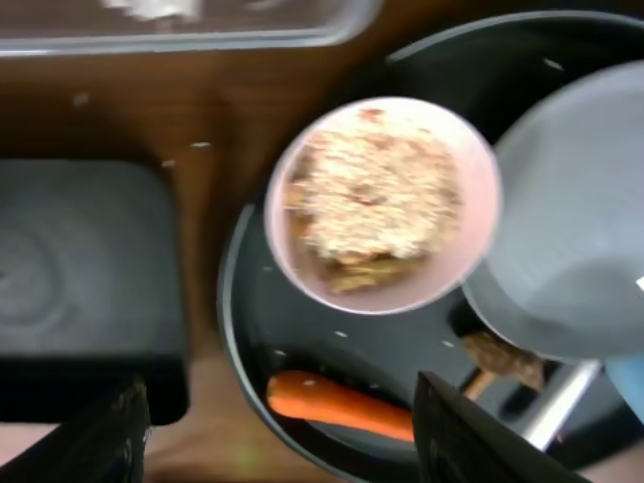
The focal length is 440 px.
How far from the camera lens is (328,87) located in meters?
0.250

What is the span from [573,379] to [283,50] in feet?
0.997

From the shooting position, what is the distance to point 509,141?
252 mm

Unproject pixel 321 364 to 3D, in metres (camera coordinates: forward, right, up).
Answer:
(0.325, -0.001, -0.091)

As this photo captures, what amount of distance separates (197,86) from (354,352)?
21.0cm

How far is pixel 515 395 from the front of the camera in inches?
13.77

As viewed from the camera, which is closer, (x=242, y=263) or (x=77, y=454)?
(x=77, y=454)

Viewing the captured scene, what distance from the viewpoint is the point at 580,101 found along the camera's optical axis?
25.4 centimetres

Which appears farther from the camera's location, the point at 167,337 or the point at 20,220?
the point at 167,337

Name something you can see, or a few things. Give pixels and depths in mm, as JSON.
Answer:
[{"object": "carrot", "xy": [344, 405], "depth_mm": 316}, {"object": "plate", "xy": [605, 255], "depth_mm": 296}]

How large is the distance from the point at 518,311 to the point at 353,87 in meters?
0.187

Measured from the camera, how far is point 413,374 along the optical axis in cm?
33.5

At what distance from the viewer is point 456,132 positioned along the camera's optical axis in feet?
0.737

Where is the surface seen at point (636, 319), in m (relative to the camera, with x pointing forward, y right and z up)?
(0.309, 0.210, -0.053)

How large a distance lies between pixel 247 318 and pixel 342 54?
0.180 m

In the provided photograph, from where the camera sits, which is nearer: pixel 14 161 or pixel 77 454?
pixel 77 454

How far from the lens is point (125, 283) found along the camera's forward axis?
11.27 inches

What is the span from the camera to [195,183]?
0.265 meters
